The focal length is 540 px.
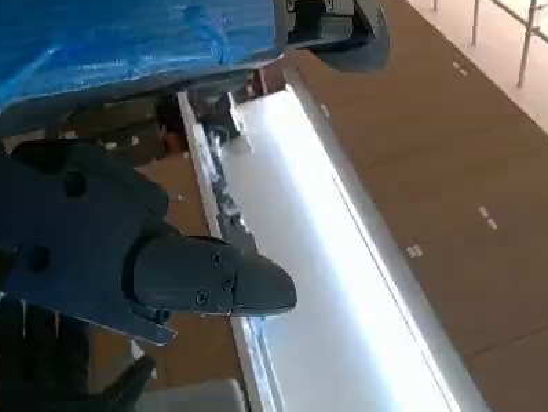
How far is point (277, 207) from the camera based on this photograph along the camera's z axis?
2.879 meters

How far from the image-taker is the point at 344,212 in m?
2.738

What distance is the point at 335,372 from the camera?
2.194m

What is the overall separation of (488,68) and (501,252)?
174.6 cm

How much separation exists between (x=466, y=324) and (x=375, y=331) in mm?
435

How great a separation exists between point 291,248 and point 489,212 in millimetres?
941

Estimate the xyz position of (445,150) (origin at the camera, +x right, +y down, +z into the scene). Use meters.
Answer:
(0.807, -0.260, 2.511)

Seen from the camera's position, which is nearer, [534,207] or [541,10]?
[534,207]

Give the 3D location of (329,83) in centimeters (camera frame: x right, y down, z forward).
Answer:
(32.5, -71.4, 309.9)

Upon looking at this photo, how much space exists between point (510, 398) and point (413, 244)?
0.684m

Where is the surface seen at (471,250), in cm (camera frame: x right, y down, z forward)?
(77.7, 17.2, 212.3)

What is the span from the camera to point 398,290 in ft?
7.153

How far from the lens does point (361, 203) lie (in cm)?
257.4

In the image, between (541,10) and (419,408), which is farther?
(541,10)

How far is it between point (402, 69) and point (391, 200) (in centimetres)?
100.2

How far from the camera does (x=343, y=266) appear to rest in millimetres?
2525

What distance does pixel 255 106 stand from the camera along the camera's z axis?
140.50 inches

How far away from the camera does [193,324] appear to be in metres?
2.049

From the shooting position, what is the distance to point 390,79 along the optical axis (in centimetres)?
298.6

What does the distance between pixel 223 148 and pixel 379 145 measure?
1056 millimetres
